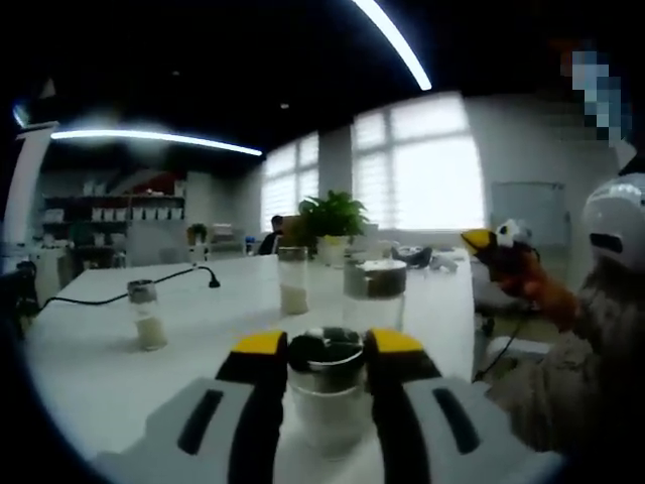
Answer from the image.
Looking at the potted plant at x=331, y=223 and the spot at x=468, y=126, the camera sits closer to the potted plant at x=331, y=223.
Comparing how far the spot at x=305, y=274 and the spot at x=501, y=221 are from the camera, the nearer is the spot at x=305, y=274.
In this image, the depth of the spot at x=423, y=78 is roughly 1.59 m.
